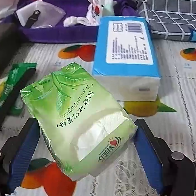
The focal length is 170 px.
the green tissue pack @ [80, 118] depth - 0.106 metres
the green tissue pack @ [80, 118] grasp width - 0.053 metres
